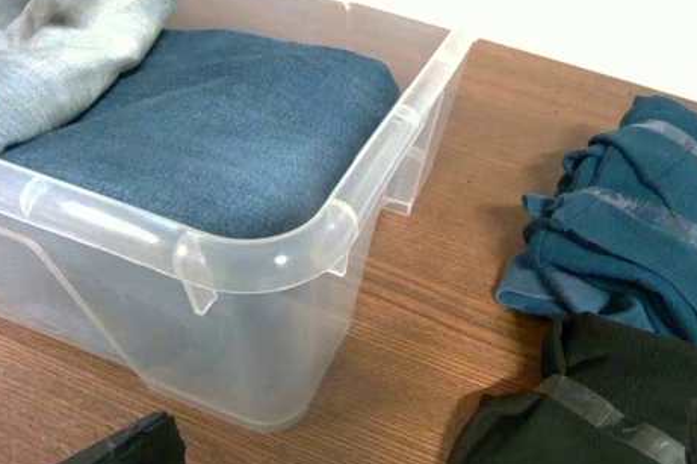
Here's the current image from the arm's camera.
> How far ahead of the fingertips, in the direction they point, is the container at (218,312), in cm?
6.1 cm
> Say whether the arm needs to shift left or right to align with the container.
left
